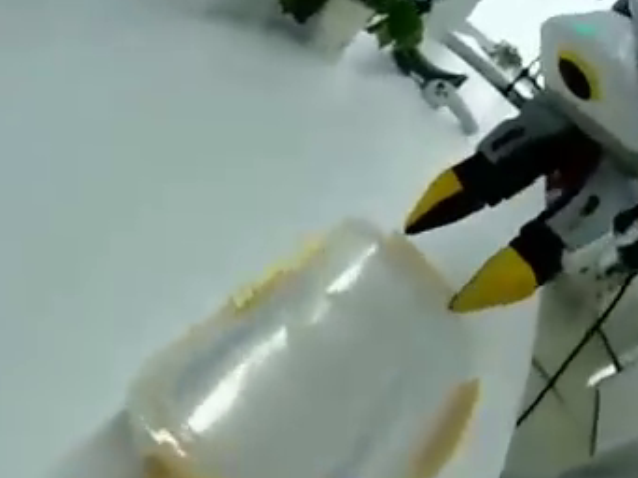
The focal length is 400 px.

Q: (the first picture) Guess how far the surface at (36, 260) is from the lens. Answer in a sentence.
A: It's roughly 0.185 m from the lens.
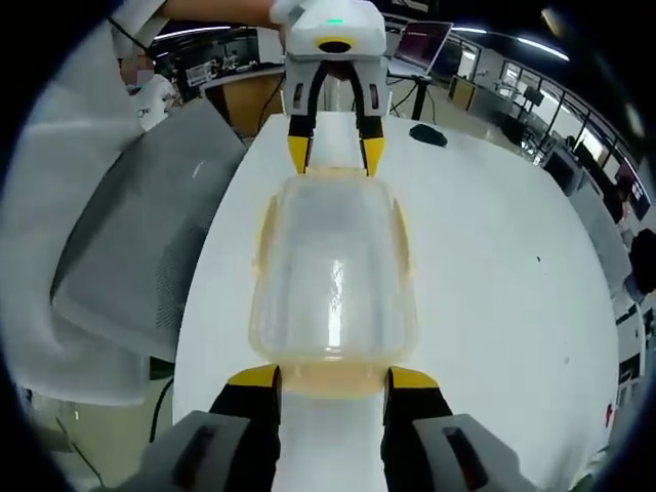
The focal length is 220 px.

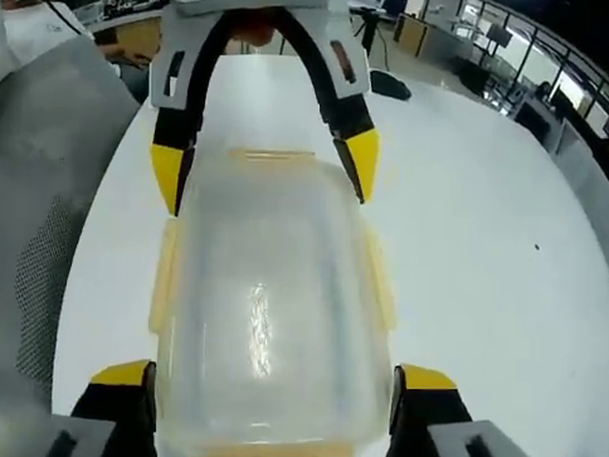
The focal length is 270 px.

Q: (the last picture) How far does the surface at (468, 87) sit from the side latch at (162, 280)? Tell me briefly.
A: Just about 5.321 m.
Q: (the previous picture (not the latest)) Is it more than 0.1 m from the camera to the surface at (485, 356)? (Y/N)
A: Y
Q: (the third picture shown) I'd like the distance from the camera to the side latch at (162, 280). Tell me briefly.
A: 0.185 m, roughly.
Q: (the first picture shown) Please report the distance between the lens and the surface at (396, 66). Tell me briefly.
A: Around 0.812 m.
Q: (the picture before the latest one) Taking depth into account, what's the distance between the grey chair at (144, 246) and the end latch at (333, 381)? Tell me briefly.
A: Just about 0.273 m.
